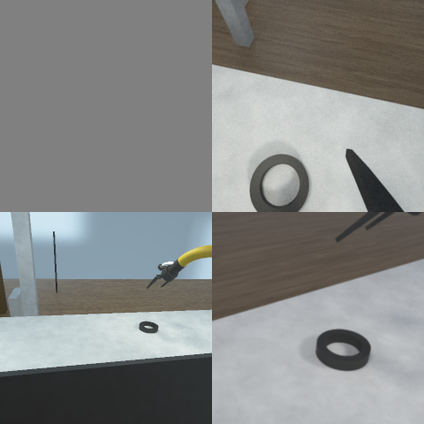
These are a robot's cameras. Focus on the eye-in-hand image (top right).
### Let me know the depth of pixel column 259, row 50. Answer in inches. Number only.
58.8

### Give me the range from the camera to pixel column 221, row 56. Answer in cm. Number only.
141.3

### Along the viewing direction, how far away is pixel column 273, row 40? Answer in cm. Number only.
157.1

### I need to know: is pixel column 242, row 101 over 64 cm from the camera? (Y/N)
N

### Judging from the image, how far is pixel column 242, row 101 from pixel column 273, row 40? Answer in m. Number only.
1.422

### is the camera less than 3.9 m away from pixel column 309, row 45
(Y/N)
Y

